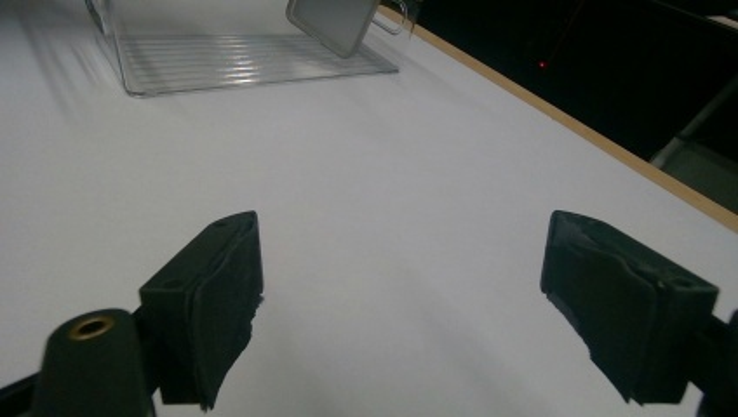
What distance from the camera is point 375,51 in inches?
15.61

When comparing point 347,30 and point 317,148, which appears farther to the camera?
point 347,30

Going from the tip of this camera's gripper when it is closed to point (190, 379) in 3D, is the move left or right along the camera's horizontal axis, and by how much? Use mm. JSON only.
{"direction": "left", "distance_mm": 39}

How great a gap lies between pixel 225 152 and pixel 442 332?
6.40 inches

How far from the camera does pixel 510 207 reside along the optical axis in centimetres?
26.0

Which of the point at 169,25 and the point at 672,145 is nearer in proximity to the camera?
the point at 169,25

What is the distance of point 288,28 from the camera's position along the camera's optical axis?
1.295ft

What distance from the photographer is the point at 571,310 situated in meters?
0.085

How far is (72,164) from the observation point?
0.637 ft

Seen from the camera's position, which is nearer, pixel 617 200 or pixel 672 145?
pixel 617 200

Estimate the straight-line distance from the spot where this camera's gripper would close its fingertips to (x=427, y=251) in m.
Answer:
0.102

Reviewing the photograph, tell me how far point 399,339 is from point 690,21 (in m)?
1.067

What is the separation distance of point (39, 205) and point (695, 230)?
1.413 feet

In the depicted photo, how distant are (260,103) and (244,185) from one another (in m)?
0.094

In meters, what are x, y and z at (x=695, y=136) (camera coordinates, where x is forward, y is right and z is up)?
(1.292, 1.131, 0.253)

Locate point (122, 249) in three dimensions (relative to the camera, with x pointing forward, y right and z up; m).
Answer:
(0.166, -0.108, -0.018)

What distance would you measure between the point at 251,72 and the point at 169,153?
12.3cm

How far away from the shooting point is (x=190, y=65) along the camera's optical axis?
291mm

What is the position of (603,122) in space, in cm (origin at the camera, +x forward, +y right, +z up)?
(152.4, 95.8, 35.4)

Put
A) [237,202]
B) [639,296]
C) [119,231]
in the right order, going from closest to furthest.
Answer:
[639,296], [119,231], [237,202]

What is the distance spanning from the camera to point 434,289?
0.191 m

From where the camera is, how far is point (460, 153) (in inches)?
11.72

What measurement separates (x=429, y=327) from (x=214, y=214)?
12.0cm

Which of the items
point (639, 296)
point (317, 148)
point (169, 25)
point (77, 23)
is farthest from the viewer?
point (169, 25)

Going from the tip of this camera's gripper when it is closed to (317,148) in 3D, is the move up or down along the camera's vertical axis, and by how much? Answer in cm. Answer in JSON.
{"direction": "up", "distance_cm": 4.9}

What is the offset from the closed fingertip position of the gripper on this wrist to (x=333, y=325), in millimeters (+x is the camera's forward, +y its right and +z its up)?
(51, -24, -42)

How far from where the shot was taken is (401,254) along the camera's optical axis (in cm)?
20.4
